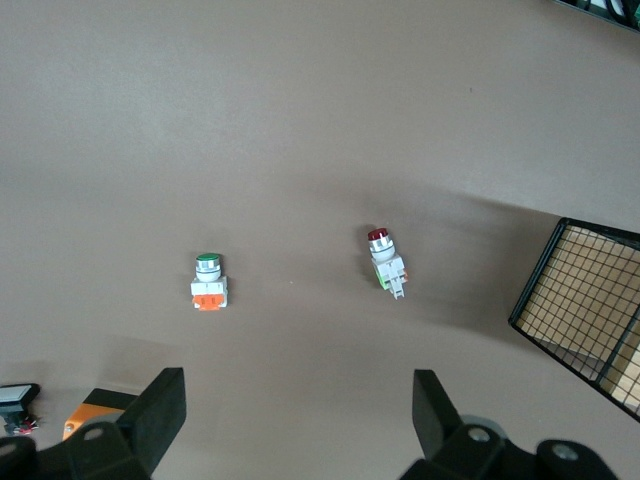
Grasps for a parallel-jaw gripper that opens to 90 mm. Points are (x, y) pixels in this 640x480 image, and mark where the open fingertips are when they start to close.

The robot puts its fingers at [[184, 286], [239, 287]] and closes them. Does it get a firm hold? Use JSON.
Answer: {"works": true}

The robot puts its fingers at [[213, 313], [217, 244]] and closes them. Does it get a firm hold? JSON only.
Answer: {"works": true}

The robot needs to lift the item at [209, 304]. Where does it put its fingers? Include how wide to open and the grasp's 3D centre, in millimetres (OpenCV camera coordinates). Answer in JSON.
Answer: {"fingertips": [[186, 280], [235, 277]], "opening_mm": 58, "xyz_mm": [-135, 42, 466]}

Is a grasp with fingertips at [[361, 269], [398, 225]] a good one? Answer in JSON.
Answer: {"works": true}

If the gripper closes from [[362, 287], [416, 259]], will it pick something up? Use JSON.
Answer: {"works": true}

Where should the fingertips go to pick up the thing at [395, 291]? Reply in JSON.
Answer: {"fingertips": [[365, 269], [404, 253]]}

